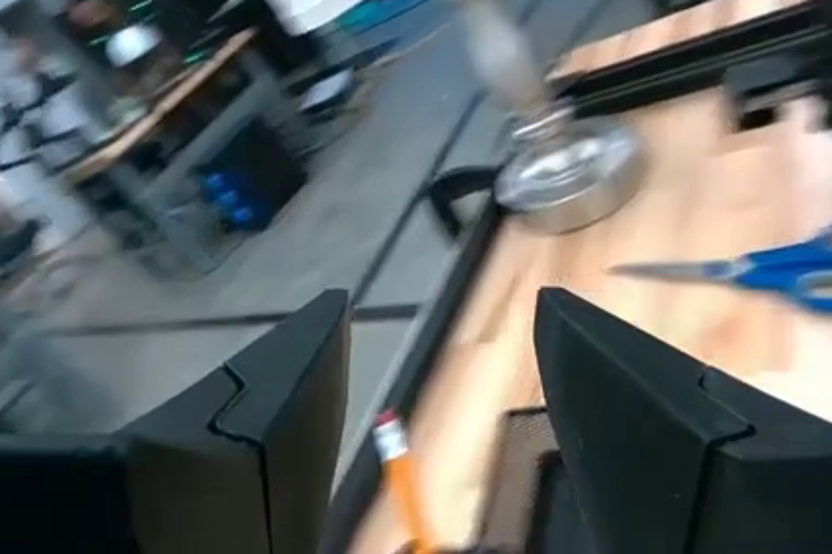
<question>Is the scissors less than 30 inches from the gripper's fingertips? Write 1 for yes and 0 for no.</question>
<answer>1</answer>
